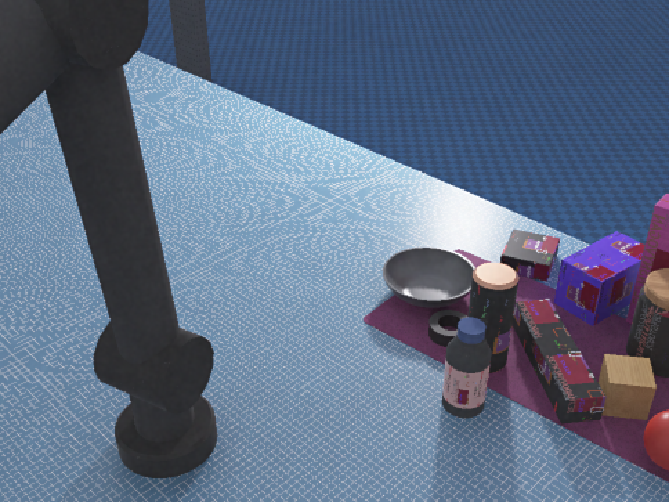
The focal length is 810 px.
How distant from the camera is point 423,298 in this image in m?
1.11

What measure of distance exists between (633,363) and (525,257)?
26.0 centimetres

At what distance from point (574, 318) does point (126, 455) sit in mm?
600

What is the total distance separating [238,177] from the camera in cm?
142.0

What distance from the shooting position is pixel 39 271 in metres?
1.18

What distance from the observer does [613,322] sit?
1.07m

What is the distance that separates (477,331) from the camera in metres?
0.88

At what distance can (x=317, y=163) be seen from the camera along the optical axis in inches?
57.55

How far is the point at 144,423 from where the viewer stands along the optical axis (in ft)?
2.77

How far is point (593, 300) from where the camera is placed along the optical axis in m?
1.05

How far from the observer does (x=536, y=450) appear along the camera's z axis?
2.913ft

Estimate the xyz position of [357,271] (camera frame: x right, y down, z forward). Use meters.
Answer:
(0.033, 0.030, 1.176)

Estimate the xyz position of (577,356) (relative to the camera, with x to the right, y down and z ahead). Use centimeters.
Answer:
(28.8, 12.5, 96.0)

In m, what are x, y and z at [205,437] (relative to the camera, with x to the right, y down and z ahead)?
(-0.139, 0.200, 0.861)
